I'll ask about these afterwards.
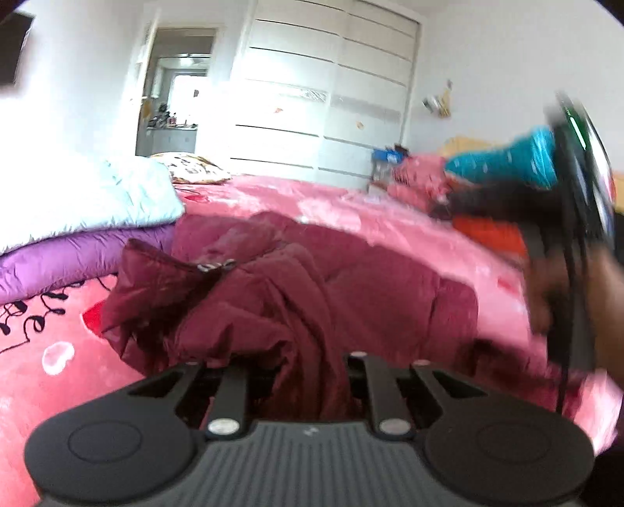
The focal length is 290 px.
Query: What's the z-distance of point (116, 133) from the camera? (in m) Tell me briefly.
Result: I'd say 2.11 metres.
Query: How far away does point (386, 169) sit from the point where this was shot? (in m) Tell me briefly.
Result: Somewhere near 2.27 metres.
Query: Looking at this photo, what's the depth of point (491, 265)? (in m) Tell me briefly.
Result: Close to 0.72 metres.
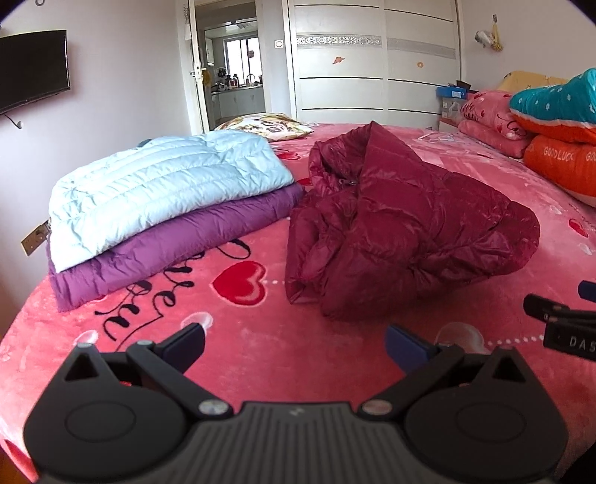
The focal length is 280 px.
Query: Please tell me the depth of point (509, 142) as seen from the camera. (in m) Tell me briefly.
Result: It's roughly 0.92 metres from the lens.
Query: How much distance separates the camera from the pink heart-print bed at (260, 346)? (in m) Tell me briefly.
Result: It's 0.27 metres away.
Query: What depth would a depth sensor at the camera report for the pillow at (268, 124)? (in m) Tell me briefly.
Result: It's roughly 1.05 metres from the lens.
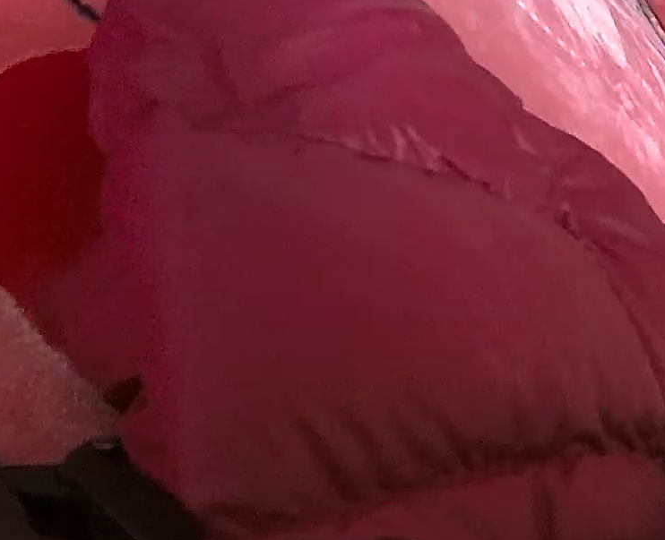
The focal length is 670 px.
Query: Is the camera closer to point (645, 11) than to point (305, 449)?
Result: no
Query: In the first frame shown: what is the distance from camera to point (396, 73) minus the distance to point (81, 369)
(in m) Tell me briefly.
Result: Point (396, 73) sits 1.93 metres further back.
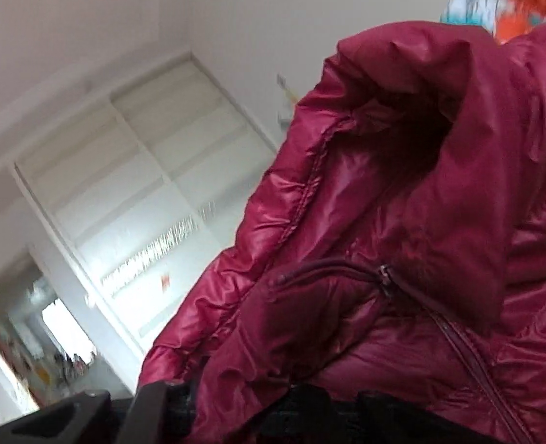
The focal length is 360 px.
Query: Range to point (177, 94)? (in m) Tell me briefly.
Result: Somewhere near 2.48 metres.
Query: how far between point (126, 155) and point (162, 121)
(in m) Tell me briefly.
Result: ~0.35 metres
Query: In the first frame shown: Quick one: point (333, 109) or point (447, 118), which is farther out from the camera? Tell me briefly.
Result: Probably point (333, 109).
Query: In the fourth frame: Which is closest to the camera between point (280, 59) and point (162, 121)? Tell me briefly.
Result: Pretty sure it's point (280, 59).
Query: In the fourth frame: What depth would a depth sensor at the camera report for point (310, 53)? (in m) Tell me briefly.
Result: The camera is 1.74 metres from point (310, 53).
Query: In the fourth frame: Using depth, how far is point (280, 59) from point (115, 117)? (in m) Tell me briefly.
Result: approx 1.23 metres
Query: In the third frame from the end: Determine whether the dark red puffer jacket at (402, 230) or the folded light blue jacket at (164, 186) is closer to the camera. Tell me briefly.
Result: the dark red puffer jacket
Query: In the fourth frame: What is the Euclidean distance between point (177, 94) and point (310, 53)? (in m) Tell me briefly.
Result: I get 1.15 metres.
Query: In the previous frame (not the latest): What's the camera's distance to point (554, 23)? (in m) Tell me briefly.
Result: Around 0.50 metres.
